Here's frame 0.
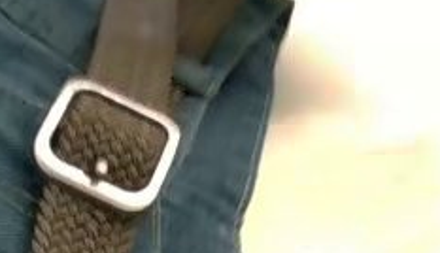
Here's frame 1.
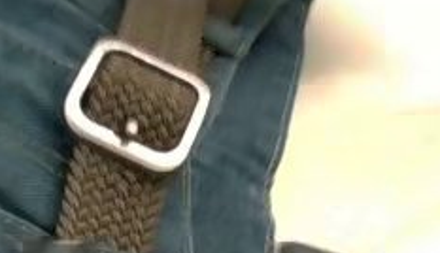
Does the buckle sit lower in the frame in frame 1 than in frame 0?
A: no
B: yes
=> A: no
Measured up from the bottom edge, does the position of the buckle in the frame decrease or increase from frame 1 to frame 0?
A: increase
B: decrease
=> B: decrease
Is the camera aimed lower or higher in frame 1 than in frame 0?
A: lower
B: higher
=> A: lower
